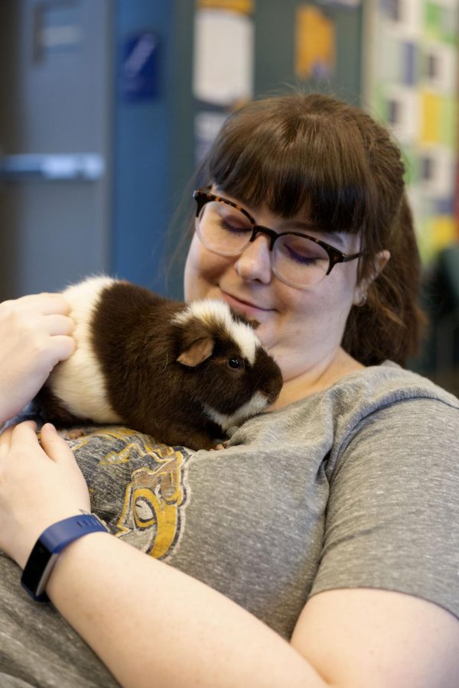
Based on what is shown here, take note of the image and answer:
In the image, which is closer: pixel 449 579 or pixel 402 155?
pixel 449 579

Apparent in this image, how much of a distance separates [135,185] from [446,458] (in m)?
2.66

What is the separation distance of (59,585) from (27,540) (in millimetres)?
79

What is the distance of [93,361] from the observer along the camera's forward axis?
4.72 ft

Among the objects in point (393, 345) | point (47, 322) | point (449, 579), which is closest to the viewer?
point (449, 579)

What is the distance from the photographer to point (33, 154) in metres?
3.73

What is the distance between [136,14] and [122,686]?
10.1 feet

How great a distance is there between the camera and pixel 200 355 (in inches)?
54.6

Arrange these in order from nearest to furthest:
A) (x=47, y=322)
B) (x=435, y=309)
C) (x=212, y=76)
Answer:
(x=47, y=322), (x=212, y=76), (x=435, y=309)

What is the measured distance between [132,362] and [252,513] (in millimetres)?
456

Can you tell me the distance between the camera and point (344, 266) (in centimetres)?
148

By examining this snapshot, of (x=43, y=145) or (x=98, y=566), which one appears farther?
(x=43, y=145)

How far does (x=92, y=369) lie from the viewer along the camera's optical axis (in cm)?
144

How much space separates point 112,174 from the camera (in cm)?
355

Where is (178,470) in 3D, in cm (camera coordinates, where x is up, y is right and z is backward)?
(-19, -8, -116)

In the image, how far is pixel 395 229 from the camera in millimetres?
1696

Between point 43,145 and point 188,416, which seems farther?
point 43,145

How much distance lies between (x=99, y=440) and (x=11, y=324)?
282 mm

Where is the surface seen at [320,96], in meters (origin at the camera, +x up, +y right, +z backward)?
(0.49, 0.18, -1.54)

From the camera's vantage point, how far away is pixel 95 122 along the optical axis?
352 centimetres

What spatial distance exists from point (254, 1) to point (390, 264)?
2.52m

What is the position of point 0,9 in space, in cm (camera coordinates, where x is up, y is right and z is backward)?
(160, -110, -371)

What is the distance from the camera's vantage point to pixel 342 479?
1.19m
